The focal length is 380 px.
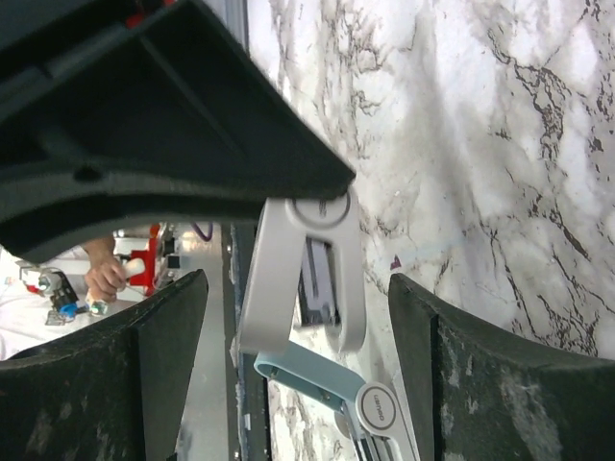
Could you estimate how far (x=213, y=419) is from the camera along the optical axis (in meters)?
0.528

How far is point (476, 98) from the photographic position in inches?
6.56

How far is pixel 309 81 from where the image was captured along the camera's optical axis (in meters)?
0.317

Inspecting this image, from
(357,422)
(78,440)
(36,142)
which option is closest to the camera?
(78,440)

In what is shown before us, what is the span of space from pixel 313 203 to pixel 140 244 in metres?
1.141

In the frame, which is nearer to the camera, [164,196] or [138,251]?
[164,196]

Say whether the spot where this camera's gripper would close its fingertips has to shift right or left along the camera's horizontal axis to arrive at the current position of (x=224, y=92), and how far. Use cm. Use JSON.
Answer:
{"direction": "left", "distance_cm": 2.3}

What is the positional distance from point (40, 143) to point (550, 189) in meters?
0.166

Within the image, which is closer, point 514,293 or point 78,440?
point 78,440

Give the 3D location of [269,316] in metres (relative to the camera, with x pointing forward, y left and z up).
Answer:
(0.121, 0.013, -0.027)

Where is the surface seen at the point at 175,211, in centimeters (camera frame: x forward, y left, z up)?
(14.6, 5.2, 0.8)

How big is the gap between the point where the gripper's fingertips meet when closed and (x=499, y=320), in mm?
84

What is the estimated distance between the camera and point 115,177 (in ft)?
0.360

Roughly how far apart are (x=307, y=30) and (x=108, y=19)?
0.243 m

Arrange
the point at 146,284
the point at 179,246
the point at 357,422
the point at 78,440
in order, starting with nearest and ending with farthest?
the point at 78,440, the point at 357,422, the point at 179,246, the point at 146,284

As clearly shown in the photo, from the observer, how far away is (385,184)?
8.70 inches

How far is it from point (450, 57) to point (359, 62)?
0.083 m

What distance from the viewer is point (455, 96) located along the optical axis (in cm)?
17.7

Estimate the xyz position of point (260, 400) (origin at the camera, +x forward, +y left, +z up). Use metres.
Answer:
(0.386, 0.051, -0.173)

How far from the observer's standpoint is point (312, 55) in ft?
1.038

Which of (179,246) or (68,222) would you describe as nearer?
(68,222)

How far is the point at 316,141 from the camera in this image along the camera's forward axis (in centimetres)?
12.8

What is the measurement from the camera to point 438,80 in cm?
18.7

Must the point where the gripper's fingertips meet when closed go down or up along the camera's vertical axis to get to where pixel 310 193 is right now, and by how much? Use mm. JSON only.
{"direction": "up", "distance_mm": 33}

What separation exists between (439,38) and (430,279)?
12.1cm

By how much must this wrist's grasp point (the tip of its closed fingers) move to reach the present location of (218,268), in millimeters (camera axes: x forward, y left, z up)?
(394, 127, -31)

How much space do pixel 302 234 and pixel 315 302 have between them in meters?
0.025
